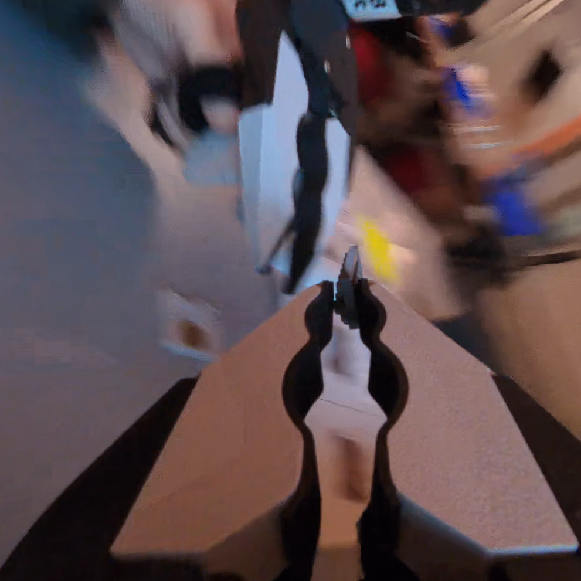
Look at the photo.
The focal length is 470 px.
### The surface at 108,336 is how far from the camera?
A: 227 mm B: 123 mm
A

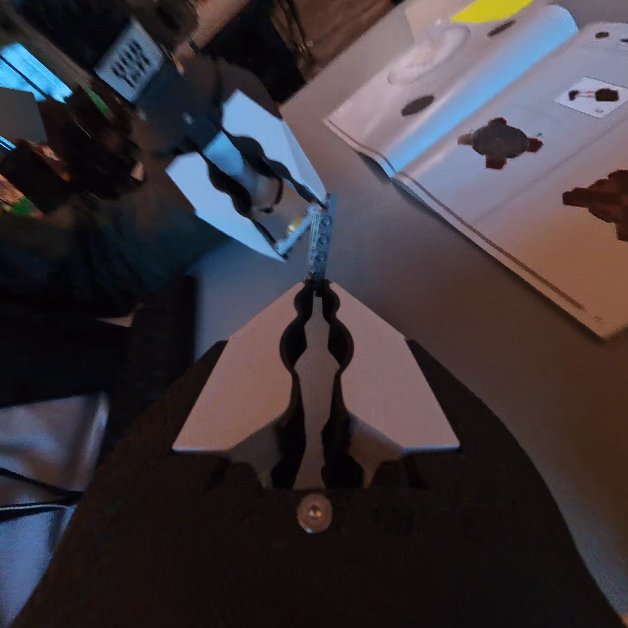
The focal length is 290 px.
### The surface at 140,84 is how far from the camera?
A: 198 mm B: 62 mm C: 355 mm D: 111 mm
A

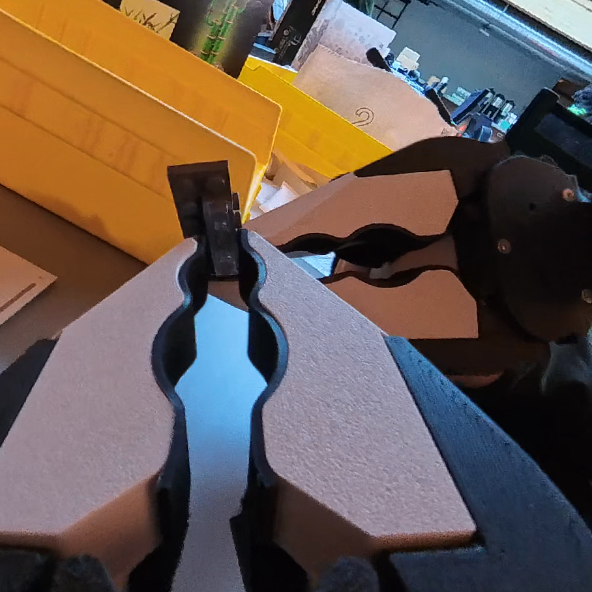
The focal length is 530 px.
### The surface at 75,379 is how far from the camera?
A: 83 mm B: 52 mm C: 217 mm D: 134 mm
A

